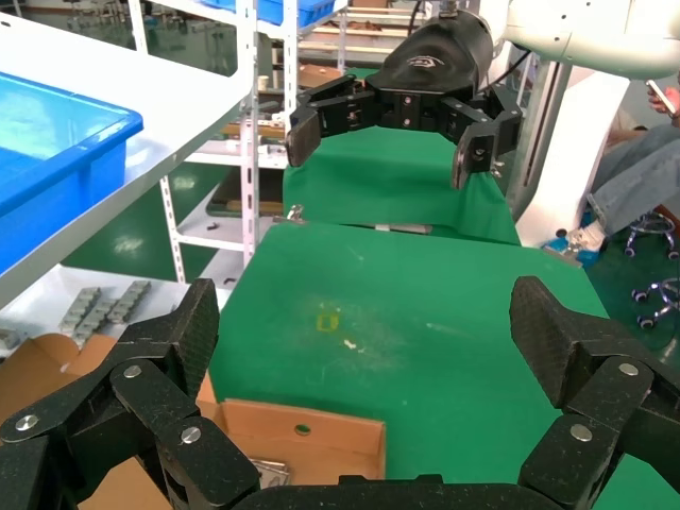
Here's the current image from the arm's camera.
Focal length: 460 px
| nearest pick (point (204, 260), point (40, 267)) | Point (40, 267) |
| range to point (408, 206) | 138.5 cm |
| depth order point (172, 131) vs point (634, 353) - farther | Point (172, 131) |
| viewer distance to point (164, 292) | 86.0 cm |
